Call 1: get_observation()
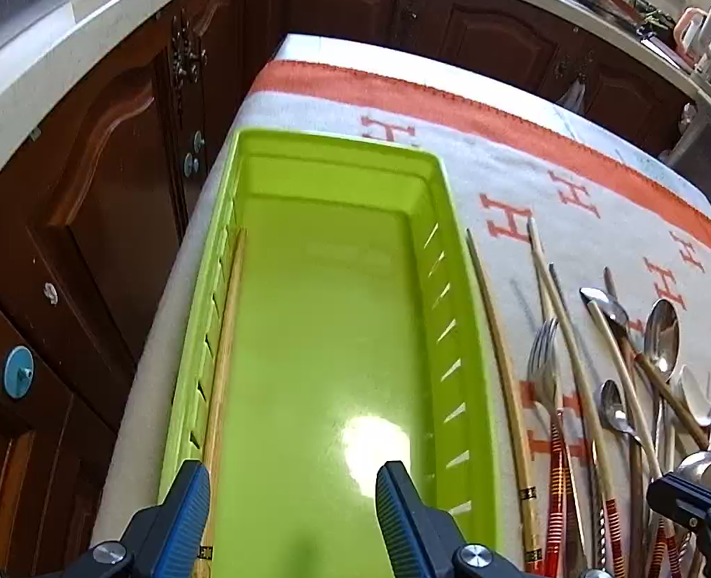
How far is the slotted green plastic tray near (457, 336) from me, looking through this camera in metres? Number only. 0.191
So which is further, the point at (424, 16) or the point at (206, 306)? point at (424, 16)
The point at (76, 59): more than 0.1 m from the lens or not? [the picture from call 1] Yes.
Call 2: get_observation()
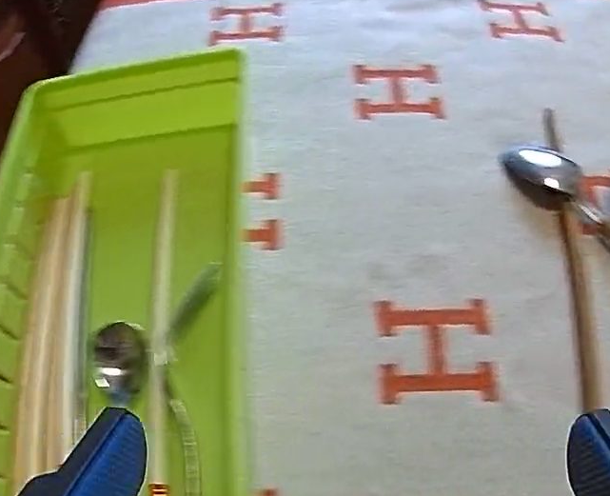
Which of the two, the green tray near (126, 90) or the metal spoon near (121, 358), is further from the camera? green tray
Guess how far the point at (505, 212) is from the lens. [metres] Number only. 0.262
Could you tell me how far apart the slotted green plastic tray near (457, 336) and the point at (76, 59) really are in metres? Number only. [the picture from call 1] 0.289
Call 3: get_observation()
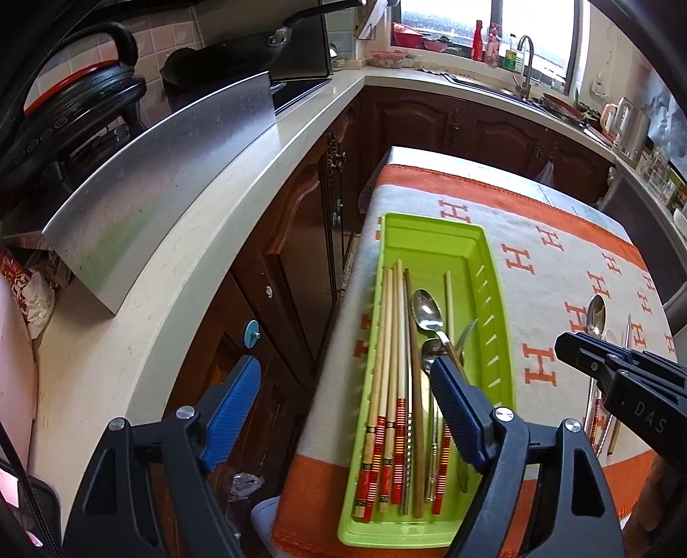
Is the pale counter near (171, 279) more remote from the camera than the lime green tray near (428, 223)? No.
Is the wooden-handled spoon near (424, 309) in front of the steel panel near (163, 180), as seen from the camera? No.
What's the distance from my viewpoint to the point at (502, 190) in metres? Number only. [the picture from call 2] 0.269
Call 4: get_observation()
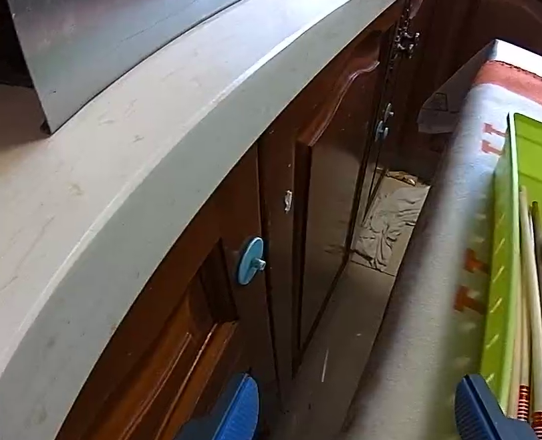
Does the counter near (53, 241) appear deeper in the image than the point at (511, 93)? No.
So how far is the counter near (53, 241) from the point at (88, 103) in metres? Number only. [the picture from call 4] 0.072
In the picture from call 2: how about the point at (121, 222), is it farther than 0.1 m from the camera Yes.
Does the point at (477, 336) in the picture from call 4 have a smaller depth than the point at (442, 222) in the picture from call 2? Yes.
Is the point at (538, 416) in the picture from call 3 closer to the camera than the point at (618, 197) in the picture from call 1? Yes.
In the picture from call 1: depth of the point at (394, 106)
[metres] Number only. 0.367
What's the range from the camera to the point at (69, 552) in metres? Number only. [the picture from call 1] 0.284
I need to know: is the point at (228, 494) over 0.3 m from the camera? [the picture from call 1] No.
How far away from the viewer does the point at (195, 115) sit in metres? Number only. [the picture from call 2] 0.298
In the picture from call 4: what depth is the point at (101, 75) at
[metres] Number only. 0.154
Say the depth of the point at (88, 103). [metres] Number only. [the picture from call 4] 0.154
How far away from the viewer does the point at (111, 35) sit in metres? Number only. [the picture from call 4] 0.151
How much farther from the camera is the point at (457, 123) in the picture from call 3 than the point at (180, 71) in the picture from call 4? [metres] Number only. 0.557
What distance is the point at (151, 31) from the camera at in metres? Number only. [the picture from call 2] 0.365
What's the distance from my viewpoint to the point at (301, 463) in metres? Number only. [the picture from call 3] 0.176
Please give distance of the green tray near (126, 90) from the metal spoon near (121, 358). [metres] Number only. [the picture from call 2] 0.138
